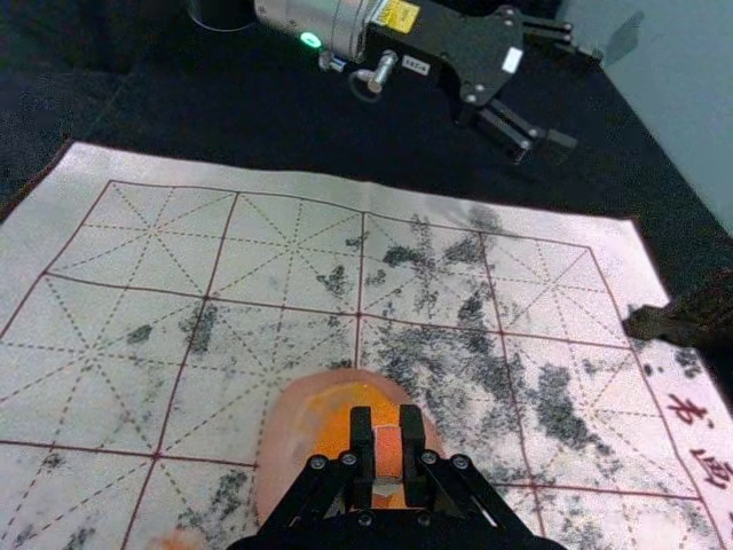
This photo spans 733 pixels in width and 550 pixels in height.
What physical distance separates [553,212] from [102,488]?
0.385 m

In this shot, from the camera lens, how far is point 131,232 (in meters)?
0.312

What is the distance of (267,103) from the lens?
1.455ft

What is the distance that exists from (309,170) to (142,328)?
0.191 metres

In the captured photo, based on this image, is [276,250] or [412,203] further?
[412,203]

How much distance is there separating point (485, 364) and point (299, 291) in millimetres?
130

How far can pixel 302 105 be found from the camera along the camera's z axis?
0.450 metres

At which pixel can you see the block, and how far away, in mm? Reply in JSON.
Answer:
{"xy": [388, 454], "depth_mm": 152}

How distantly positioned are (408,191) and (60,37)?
0.661 meters

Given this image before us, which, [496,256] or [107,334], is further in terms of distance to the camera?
[496,256]

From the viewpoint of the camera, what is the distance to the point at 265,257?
0.315 m

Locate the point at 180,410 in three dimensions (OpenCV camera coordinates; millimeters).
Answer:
(-97, 72, 239)

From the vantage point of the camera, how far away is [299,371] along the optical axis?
0.867 ft

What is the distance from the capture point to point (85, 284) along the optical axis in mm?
279

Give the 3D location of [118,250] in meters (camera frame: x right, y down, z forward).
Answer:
(-0.164, -0.017, 0.300)

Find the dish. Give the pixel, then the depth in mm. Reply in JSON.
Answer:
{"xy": [284, 454], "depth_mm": 225}

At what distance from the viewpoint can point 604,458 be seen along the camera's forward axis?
25.8 cm

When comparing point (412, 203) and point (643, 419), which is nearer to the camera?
point (643, 419)

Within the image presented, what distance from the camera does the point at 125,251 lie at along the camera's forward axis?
11.85 inches
